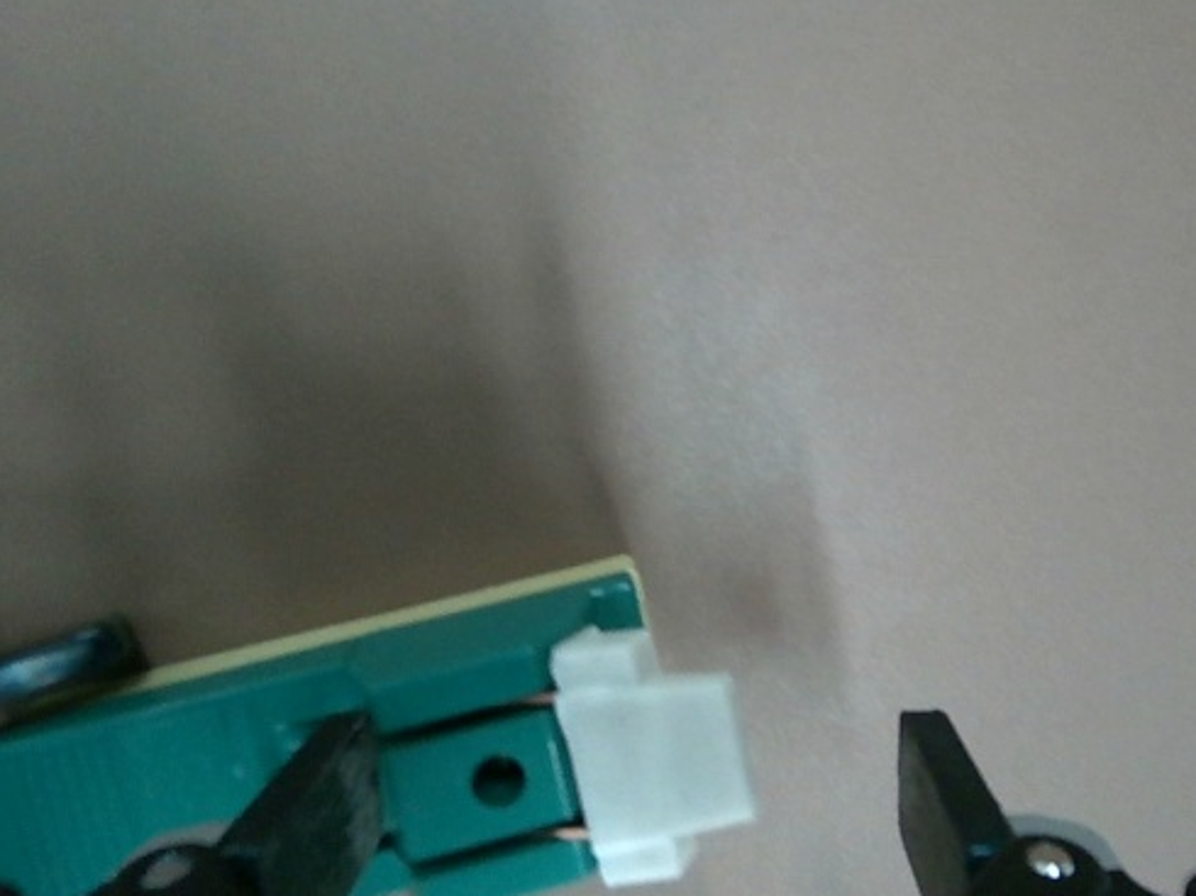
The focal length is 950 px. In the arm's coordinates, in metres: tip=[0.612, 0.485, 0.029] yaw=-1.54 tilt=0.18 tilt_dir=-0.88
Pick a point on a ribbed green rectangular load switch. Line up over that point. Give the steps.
Ribbed green rectangular load switch: pixel (67, 792)
Spot straight below the gripper: (637, 755)
Error right in the image: about -0.097 m
Error up in the image: about -0.004 m
Image right, in the arm's axes = (cos(yaw), sin(yaw)) = (cos(-1.54), sin(-1.54)) = (0.031, -1.000)
Image up, in the arm's axes = (-sin(yaw), cos(yaw)) = (1.000, 0.031)
Move = error right * image right + error up * image up = -0.097 * (0.031, -1.000) + (-0.004) * (1.000, 0.031) = (-0.007, 0.097) m
Goal = tip + move = (0.612, 0.485) + (-0.007, 0.097) = (0.605, 0.582) m
Distance to move = sqrt((-0.007)^2 + 0.097^2) = 0.097 m
Lined up before moving (within 0.02 m)? 0.097 >= 0.02, so no
